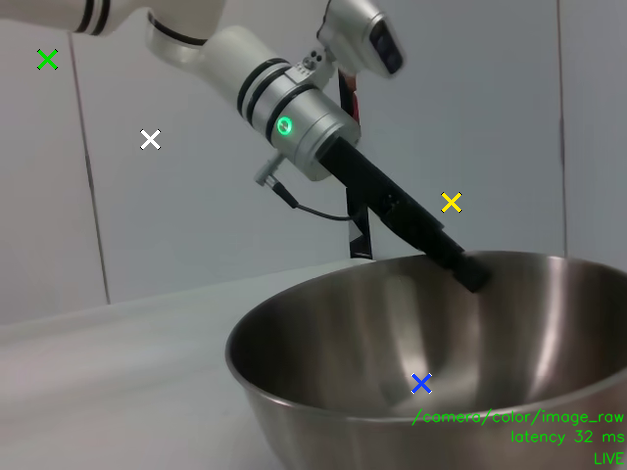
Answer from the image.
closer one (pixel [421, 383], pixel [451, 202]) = pixel [421, 383]
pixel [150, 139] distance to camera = 82.5 cm
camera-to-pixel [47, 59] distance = 75.2 cm
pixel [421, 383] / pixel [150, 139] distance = 57.5 cm
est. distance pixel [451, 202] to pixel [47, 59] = 54.9 cm
